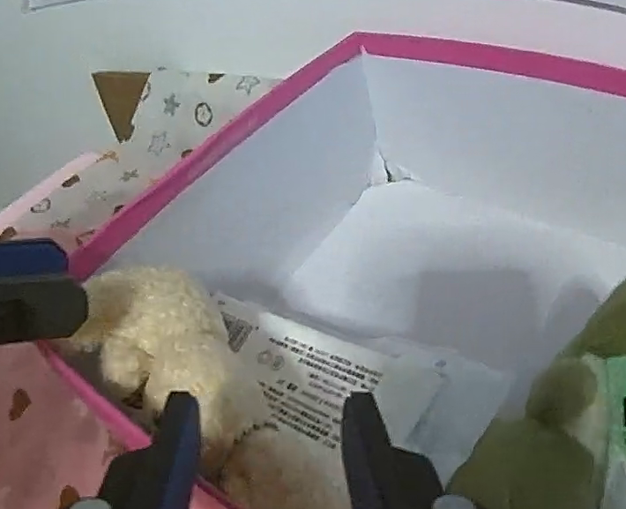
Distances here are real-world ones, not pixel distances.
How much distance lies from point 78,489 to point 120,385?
0.373 ft

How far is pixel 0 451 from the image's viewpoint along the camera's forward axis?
245 mm

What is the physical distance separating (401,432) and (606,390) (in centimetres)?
7.1

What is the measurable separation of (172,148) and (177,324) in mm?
318

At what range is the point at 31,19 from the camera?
1.976ft

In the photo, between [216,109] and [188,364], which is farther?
[216,109]

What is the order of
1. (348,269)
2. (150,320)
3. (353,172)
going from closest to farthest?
1. (150,320)
2. (348,269)
3. (353,172)

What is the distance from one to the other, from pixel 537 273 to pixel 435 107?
10.7 cm

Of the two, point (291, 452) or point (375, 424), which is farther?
point (291, 452)

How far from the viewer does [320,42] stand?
0.369m

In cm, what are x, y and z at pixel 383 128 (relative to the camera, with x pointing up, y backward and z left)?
(7.8, -33.1, -4.5)

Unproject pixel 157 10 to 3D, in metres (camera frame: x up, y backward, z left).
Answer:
(0.226, -0.450, 0.139)

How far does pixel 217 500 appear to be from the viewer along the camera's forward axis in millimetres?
114

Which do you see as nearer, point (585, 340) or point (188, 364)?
point (188, 364)

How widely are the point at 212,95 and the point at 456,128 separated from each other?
0.217 meters

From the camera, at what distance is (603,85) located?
0.223 meters

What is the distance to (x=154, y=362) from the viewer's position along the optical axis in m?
0.156

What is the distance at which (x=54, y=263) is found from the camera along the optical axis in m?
0.175

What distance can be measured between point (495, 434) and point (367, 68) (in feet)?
0.718

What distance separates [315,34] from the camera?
1.205 feet

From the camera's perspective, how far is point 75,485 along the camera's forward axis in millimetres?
227

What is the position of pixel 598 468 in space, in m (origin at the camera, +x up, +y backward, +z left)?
(-0.067, -0.147, -0.093)

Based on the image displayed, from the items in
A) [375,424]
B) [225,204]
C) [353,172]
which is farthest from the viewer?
[353,172]
